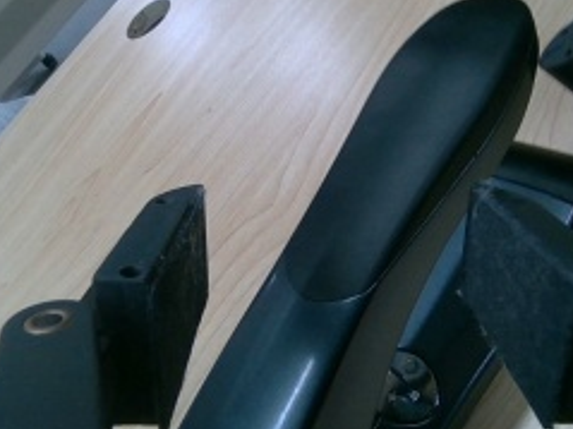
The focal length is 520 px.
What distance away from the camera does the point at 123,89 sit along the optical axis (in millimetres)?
414

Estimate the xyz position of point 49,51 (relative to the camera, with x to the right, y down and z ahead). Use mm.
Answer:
(-930, -638, 1999)

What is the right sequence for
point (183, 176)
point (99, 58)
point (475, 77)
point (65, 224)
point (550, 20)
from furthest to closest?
point (99, 58)
point (65, 224)
point (183, 176)
point (550, 20)
point (475, 77)

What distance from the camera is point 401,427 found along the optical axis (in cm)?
17.0

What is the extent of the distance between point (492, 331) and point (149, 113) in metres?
0.33

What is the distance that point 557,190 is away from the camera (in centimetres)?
18.6

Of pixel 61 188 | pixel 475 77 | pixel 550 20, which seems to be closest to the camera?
pixel 475 77

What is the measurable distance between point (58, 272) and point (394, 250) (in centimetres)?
27.5

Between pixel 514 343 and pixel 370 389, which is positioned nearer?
pixel 514 343

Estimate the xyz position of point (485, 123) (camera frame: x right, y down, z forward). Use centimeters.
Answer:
(4.6, -2.1, 12.0)

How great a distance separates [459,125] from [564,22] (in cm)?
16.1

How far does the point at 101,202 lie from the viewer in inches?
13.67

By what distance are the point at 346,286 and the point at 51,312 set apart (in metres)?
0.06

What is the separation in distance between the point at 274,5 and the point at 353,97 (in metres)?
0.13

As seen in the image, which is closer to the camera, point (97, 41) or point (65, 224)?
point (65, 224)

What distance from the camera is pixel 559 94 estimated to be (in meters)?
0.22

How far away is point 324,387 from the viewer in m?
0.11

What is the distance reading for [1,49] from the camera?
1356 mm

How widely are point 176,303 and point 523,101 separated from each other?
0.10m

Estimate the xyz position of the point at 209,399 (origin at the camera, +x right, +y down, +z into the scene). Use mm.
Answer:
(-17, 42, 119)

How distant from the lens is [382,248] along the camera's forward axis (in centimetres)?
11.6

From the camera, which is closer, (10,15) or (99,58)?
(99,58)

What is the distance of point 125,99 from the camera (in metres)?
0.40
